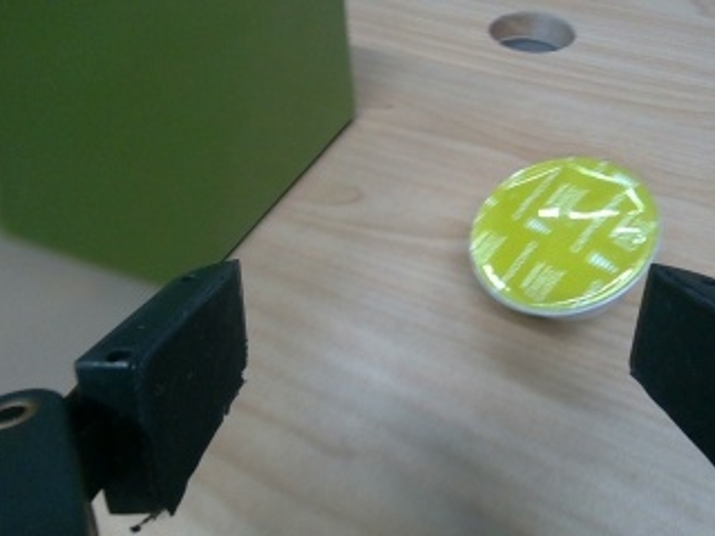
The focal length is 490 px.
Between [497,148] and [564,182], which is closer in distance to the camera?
[564,182]

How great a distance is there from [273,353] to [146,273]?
4.7 centimetres

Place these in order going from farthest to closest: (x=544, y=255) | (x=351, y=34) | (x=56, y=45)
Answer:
(x=351, y=34)
(x=544, y=255)
(x=56, y=45)

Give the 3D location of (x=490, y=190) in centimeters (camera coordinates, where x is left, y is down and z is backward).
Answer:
(-5.6, -3.2, -19.9)

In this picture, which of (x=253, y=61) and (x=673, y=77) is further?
(x=673, y=77)

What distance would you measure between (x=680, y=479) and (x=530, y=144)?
14.6cm

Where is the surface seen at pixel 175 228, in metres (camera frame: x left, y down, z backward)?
(0.058, -0.013, -0.160)

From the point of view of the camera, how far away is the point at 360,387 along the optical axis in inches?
5.97

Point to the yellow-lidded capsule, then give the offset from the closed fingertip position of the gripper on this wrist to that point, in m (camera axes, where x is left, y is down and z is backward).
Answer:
(566, 235), offset (-0.052, -0.017, -0.043)

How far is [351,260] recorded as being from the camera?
183mm

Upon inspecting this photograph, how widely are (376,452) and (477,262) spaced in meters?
0.068

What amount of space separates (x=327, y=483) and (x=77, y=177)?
103mm

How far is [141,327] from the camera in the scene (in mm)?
71

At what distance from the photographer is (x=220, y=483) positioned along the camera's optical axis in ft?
0.453

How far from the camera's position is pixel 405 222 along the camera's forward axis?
19.3cm

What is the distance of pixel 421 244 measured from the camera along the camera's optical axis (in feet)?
0.607

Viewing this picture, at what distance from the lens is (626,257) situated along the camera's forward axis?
14.6 centimetres

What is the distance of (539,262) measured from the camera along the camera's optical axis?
0.154 meters
